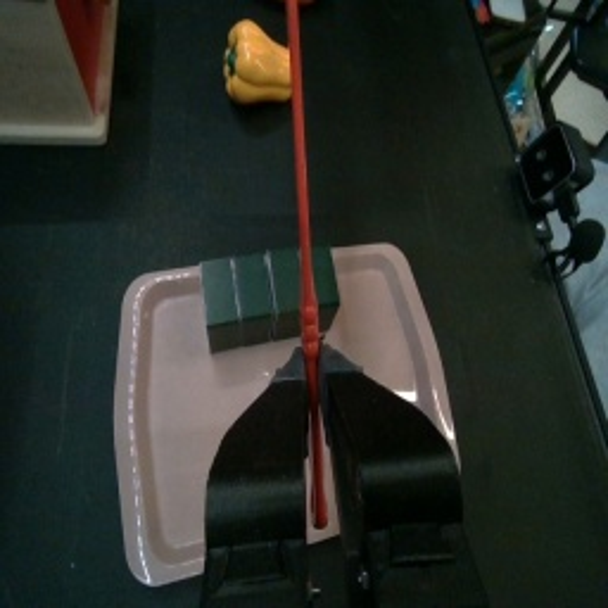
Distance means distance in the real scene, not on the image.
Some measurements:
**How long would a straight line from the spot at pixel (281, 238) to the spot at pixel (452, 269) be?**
0.146 m

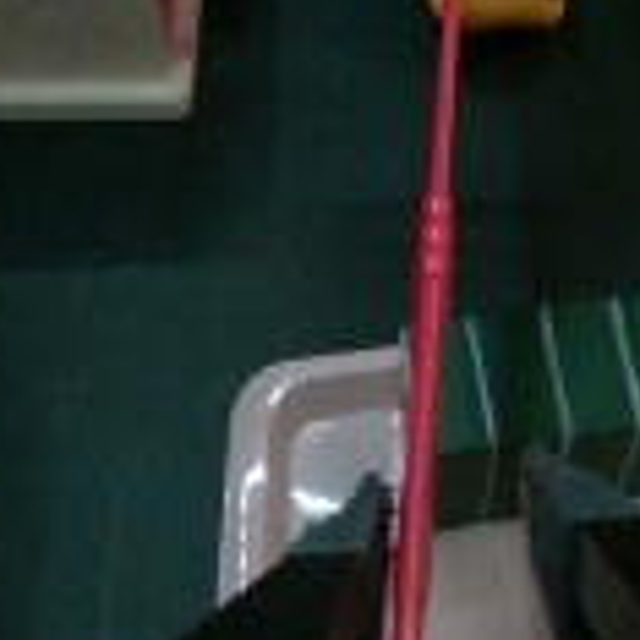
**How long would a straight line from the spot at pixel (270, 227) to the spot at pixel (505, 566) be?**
0.130 m

